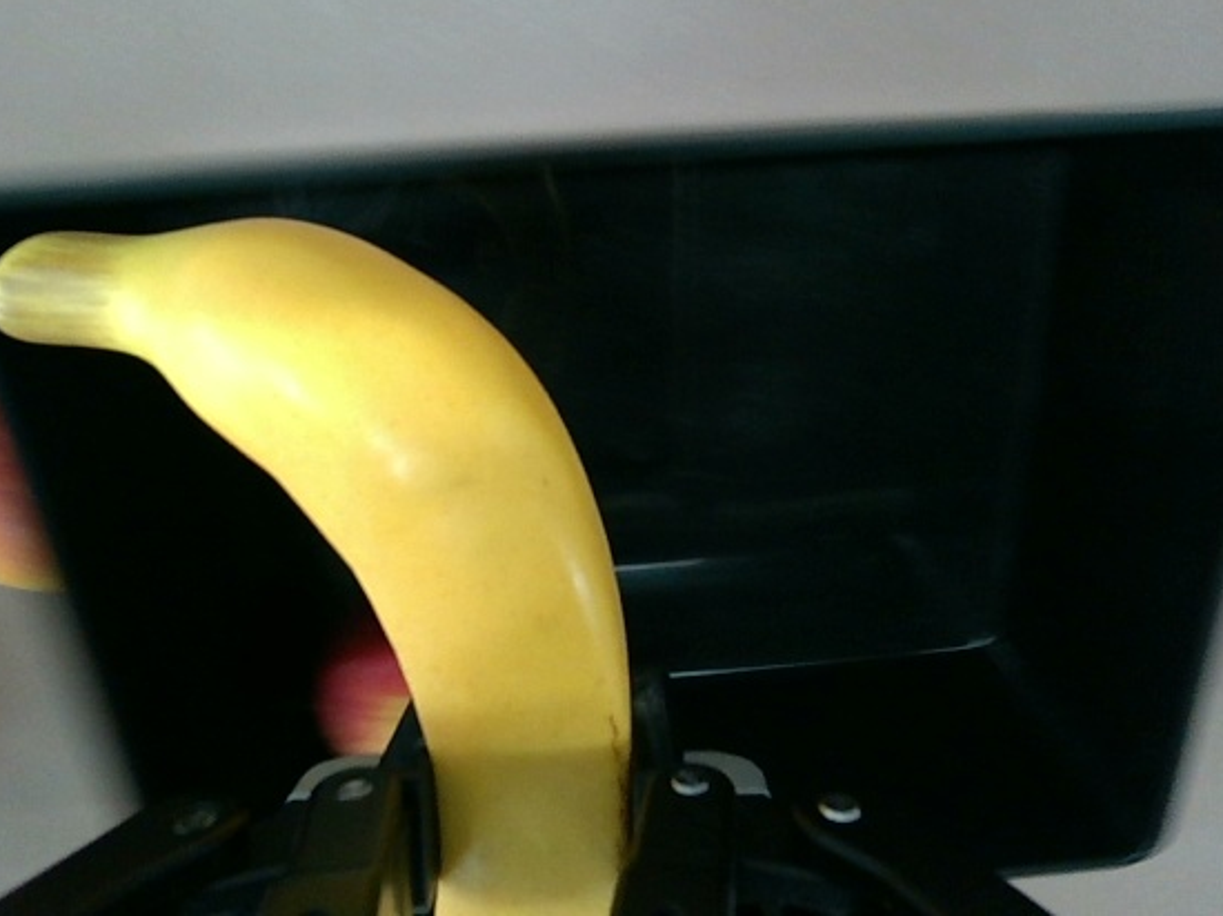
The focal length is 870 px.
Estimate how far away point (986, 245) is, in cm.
30.3
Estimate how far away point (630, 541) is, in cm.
33.9
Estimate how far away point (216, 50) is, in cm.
26.3
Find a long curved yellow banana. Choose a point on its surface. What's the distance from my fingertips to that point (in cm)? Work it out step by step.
Where the fingertips would meet: pixel (546, 717), depth ~ 16.4 cm
Long curved yellow banana: pixel (339, 365), depth ~ 11.1 cm
Ahead = object depth - fingertip depth = 11.1 - 16.4 = -5.3 cm
Right of the fingertips ~ -2.3 cm
Down from the fingertips ~ -6.6 cm
Total distance = sqrt(ahead**2 + right**2 + down**2) = sqrt((-5.3)**2 + (-2.3)**2 + (-6.6)**2) = 8.8 cm
